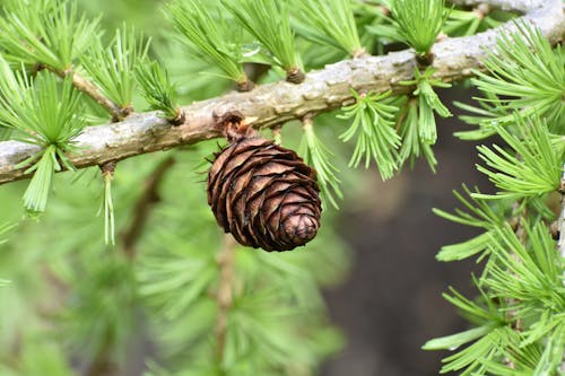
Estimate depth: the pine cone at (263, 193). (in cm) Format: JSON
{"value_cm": 23.5}

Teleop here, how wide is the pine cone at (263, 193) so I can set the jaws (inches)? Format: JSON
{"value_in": 0.9}

